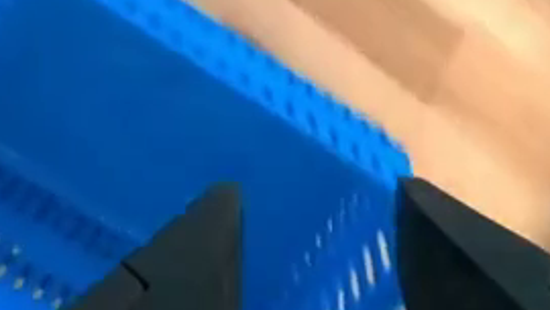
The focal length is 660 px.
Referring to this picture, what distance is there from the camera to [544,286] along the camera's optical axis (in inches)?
2.81

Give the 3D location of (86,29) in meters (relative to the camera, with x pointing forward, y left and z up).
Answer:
(0.237, 0.069, 0.046)

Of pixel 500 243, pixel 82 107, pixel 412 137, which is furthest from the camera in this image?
pixel 412 137

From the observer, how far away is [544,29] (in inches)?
11.44

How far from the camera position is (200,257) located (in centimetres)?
7.7

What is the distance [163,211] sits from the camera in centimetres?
26.4

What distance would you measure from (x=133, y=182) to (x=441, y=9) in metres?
0.15

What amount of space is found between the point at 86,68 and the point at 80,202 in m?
0.05

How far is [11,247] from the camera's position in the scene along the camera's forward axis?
24.2cm

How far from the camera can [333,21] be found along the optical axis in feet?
0.89

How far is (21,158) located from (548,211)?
0.23 metres

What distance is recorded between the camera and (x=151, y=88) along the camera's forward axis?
0.810ft

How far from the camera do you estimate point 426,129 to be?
0.29 metres

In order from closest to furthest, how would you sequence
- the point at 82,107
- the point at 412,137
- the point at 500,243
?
1. the point at 500,243
2. the point at 82,107
3. the point at 412,137

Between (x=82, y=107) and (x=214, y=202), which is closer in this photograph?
(x=214, y=202)

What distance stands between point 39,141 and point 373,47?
139mm

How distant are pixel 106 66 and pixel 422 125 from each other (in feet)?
0.44

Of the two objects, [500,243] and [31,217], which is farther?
[31,217]

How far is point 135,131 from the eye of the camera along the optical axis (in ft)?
0.83

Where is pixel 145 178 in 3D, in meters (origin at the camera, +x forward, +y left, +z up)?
(0.259, 0.051, -0.009)

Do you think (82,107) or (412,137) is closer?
(82,107)

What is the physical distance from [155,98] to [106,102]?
0.061 feet

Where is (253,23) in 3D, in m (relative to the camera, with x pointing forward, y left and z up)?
(0.266, 0.009, 0.054)
